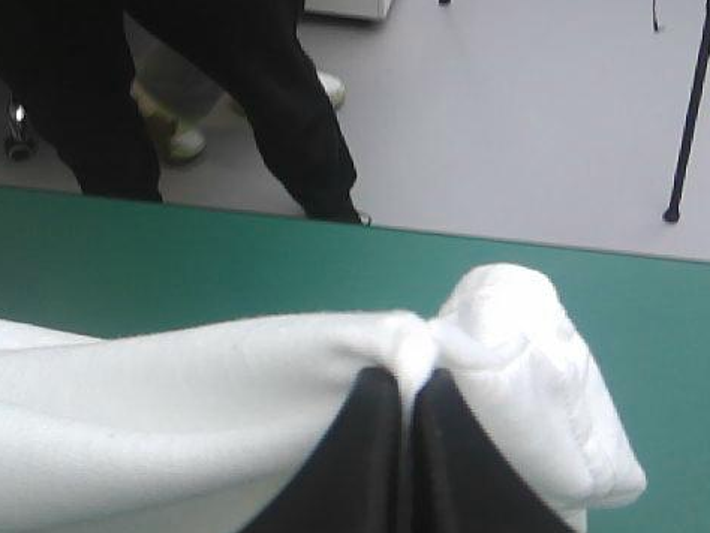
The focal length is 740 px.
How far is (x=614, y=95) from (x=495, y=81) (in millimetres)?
272

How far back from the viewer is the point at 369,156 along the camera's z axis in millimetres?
1584

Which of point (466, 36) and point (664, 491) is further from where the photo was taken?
point (466, 36)

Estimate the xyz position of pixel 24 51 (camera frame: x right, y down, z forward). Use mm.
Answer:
(-400, -262, 918)

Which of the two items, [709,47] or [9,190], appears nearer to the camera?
[9,190]

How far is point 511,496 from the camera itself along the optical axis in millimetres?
82

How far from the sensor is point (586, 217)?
4.700 ft

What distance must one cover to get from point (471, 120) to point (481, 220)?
0.295m

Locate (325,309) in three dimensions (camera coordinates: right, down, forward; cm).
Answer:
(-2.0, 3.0, 52.0)

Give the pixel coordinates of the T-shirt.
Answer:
(143, 440)

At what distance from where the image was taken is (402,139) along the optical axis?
63.27 inches

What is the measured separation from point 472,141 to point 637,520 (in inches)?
48.93

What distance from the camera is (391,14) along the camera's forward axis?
1872 mm

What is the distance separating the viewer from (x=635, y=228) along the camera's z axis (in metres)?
1.406

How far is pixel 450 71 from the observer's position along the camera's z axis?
1734 mm

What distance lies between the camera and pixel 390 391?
0.108 m

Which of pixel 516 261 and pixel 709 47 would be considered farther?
pixel 709 47
